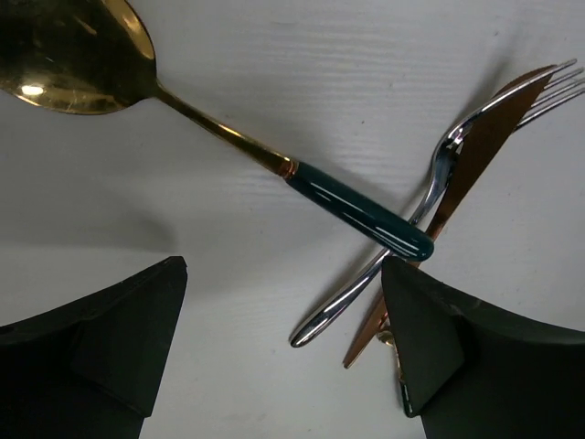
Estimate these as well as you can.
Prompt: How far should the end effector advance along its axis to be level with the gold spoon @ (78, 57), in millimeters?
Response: 20 millimeters forward.

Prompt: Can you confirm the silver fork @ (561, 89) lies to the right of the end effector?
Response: yes

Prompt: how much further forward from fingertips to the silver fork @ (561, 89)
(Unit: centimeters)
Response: About 6.2 centimeters.

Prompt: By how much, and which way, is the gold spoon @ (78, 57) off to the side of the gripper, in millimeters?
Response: My estimate is 56 millimeters to the left.

